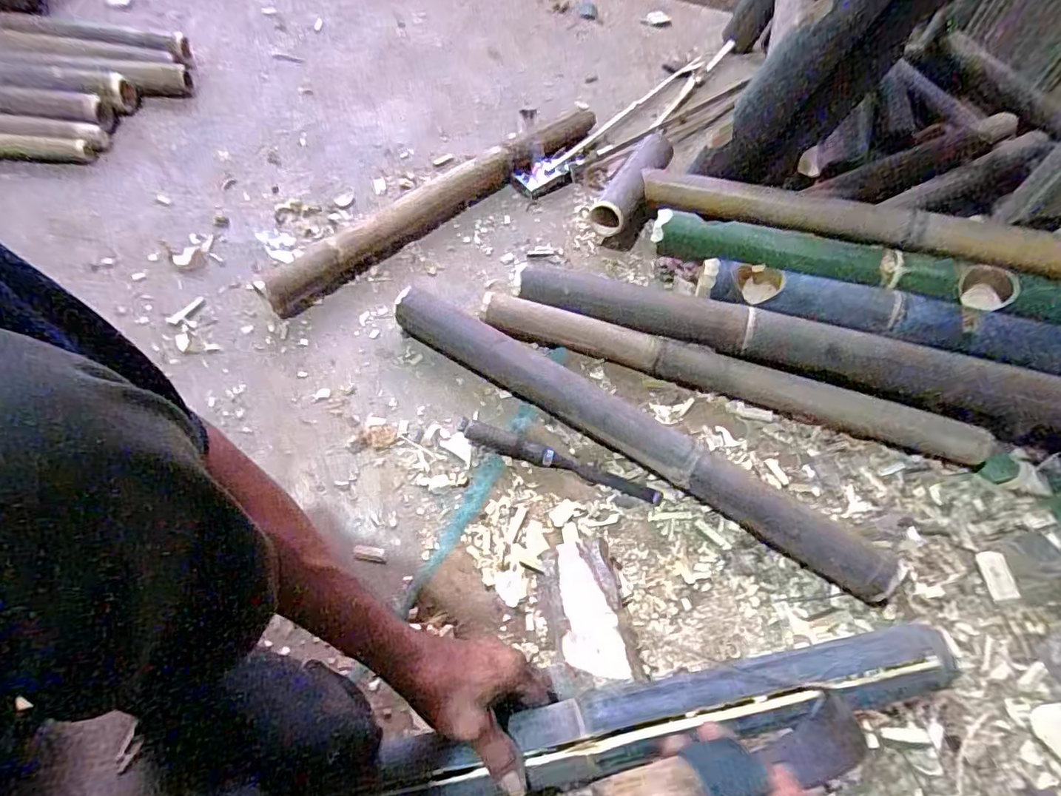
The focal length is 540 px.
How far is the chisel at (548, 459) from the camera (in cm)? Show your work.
Edge pixels: (459, 428), (660, 493)
Real size: about 25.6 cm
Apparent size = sqrt((660 - 459)^2 + (493 - 428)^2) = 211 px
Distance = focal length * real size / apparent size = 540 * 25.6 / 211 = 65.5 cm
